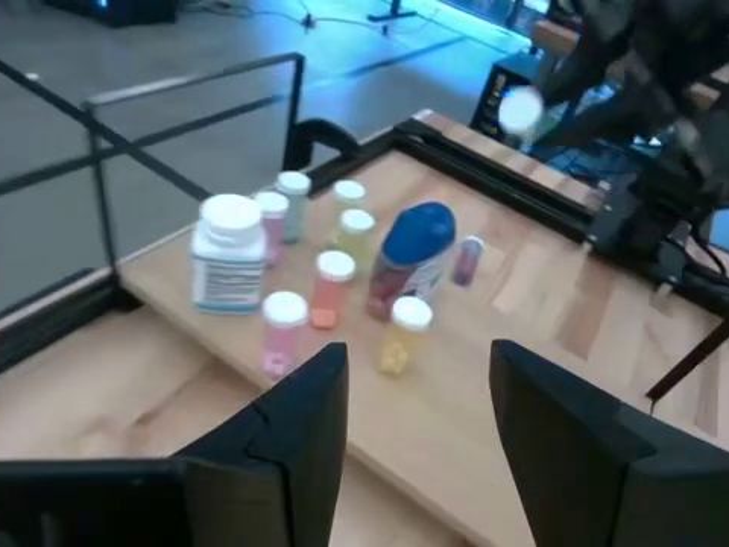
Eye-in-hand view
<question>Using column numbers that increase to the right, is the column of the pink vial near (275, 221) the smaller number compared with the yellow vial near (407, 328)?
Options: no | yes</question>
<answer>yes</answer>
<question>A hand sweeping in sideways from the left side of the frame would come level with which one first, the white-capped bottle near (228, 243) or the yellow vial near (407, 328)?
Options: the white-capped bottle | the yellow vial</question>
<answer>the white-capped bottle</answer>
<question>Working up from the photo's lower edge, would the yellow vial near (407, 328) be met sooner than the white-capped bottle near (228, 243)?
Options: yes | no</question>
<answer>yes</answer>
